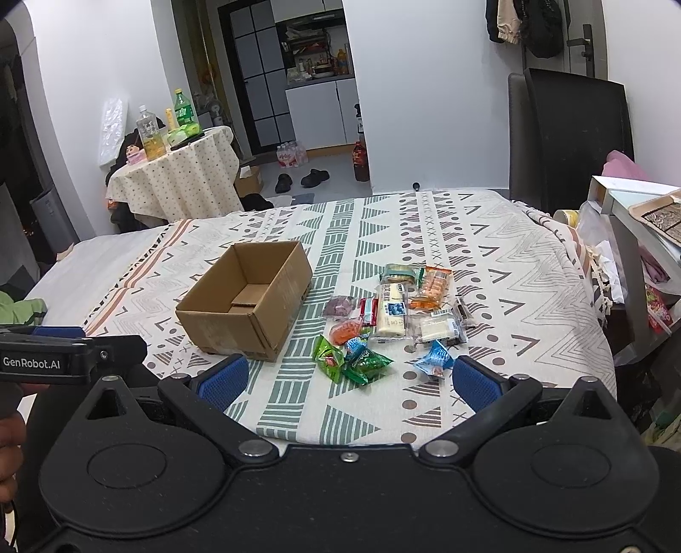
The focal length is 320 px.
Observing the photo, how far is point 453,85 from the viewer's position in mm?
1380

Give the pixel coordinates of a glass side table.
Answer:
(639, 229)

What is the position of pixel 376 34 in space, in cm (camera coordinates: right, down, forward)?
(13.9, -125.0, 126.0)

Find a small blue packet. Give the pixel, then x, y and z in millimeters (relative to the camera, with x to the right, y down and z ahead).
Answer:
(436, 357), at (112, 99, 388)

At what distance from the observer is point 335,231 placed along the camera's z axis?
0.77 metres

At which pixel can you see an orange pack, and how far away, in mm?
(432,287), 516 mm

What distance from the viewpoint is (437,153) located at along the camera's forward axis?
164.3 centimetres

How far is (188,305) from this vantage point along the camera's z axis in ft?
1.56

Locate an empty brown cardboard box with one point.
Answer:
(247, 302)

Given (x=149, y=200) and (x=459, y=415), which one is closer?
(x=459, y=415)

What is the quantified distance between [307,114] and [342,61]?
0.74 metres

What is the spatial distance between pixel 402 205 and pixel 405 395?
0.56 metres

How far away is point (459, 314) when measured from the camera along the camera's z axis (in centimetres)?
45.6

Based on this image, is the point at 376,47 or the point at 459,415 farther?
the point at 376,47

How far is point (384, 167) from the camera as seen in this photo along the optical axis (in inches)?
68.94

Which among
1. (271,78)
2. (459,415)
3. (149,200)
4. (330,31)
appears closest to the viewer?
(459,415)

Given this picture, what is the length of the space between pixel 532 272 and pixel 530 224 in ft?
0.45

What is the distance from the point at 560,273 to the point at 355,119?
8.724 feet

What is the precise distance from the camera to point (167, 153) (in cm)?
102.3

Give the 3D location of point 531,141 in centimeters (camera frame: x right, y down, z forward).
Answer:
(49.8, -37.7, 70.1)

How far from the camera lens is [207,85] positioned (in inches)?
110.02
